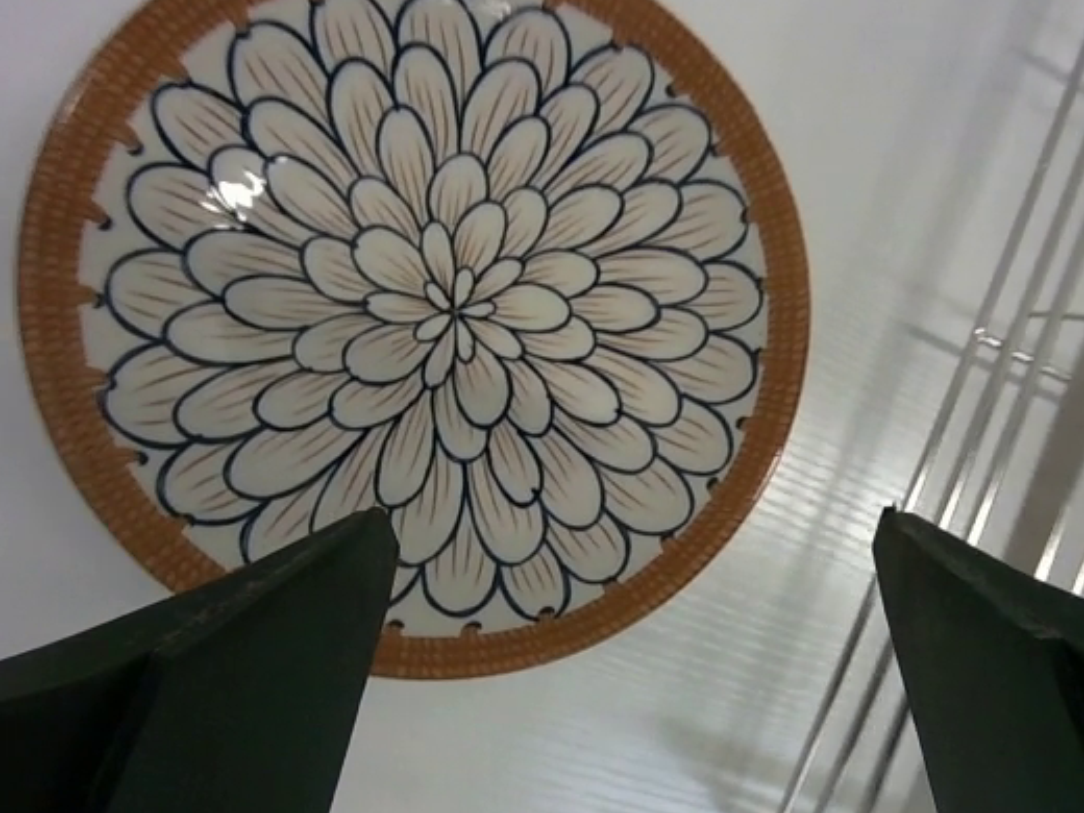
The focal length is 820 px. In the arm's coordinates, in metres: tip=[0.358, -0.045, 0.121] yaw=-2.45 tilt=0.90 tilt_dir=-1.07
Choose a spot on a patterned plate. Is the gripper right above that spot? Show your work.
Patterned plate: at (411, 224)
Going straight down, the gripper lands at: (561, 485)
Gap right in the image ≈ -0.044 m
Gap up in the image ≈ 0.078 m
Image right, in the arm's axes = (cos(yaw), sin(yaw)) = (cos(-2.45), sin(-2.45)) = (-0.770, -0.638)
Image up, in the arm's axes = (-sin(yaw), cos(yaw)) = (0.638, -0.770)
Move = gap right × image right + gap up × image up = -0.044 × (-0.770, -0.638) + 0.078 × (0.638, -0.770) = (0.084, -0.032) m
Target = tip + move = (0.358, -0.045) + (0.084, -0.032) = (0.442, -0.077) m
Distance to move = √(0.084² + (-0.032)²) = 0.090 m
Lined up (within 0.02 m)? 0.090 ≥ 0.02, so no
